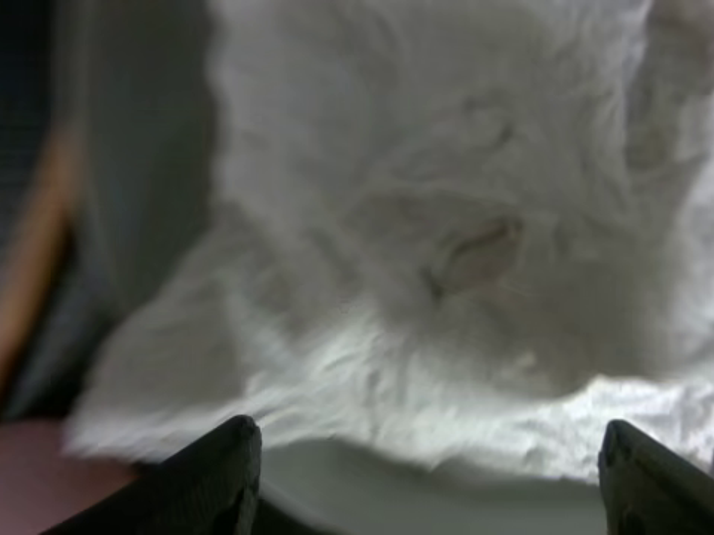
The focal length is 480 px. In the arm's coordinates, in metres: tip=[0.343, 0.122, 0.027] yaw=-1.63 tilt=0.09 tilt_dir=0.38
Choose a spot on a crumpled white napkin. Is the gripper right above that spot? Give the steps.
Crumpled white napkin: pixel (475, 223)
Going straight down, the gripper lands at: (429, 405)
Error right in the image ~ 0.009 m
Error up in the image ~ 0.039 m
Image right, in the arm's axes = (cos(yaw), sin(yaw)) = (cos(-1.63), sin(-1.63)) = (-0.059, -0.998)
Image up, in the arm's axes = (-sin(yaw), cos(yaw)) = (0.998, -0.059)
Move = error right * image right + error up * image up = 0.009 * (-0.059, -0.998) + 0.039 * (0.998, -0.059) = (0.038, -0.011) m
Target = tip + move = (0.343, 0.122) + (0.038, -0.011) = (0.381, 0.111) m
Distance to move = sqrt(0.038**2 + (-0.011)**2) = 0.040 m
Lined up (within 0.02 m)? 0.040 >= 0.02, so no
